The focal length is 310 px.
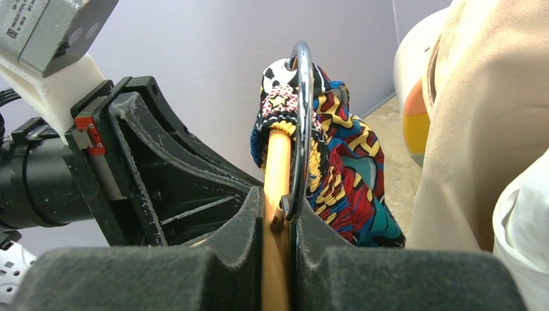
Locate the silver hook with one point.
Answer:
(302, 115)

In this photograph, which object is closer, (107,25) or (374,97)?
(107,25)

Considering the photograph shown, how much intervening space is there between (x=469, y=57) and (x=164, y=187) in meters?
0.16

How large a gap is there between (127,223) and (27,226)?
58 mm

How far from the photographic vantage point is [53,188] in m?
0.16

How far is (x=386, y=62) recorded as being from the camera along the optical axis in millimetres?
809

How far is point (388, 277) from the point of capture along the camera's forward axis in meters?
0.03

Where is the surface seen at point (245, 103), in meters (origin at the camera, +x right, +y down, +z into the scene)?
(-0.062, -0.113, 0.677)

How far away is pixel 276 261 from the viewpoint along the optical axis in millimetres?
101

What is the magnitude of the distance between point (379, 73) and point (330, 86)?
681 mm

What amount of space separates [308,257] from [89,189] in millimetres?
133

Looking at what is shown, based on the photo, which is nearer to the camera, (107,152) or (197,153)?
(107,152)

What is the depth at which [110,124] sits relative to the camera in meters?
0.15

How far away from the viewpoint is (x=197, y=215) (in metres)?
0.19

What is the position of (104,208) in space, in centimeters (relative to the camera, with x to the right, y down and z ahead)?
(-8.8, 2.8, 15.9)

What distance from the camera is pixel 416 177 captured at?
0.57 meters

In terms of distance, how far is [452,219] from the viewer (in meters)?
0.13

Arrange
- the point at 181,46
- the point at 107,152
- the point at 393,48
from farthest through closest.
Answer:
the point at 393,48 → the point at 181,46 → the point at 107,152
